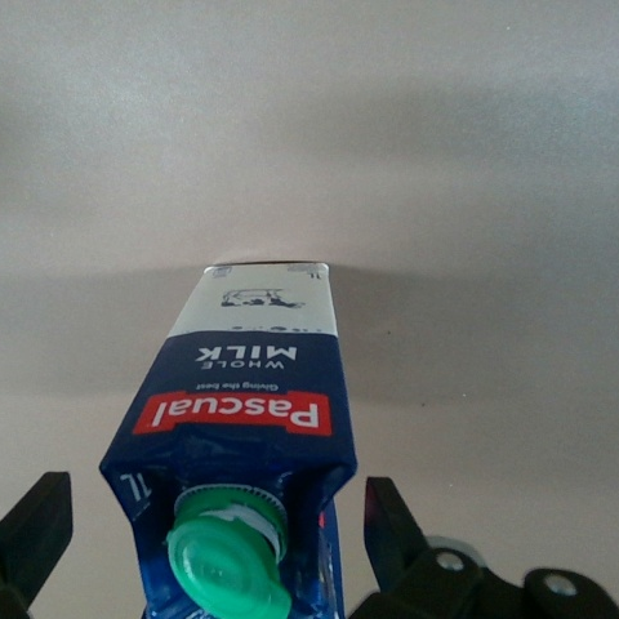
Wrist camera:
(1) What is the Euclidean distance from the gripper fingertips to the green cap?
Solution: 0.046 m
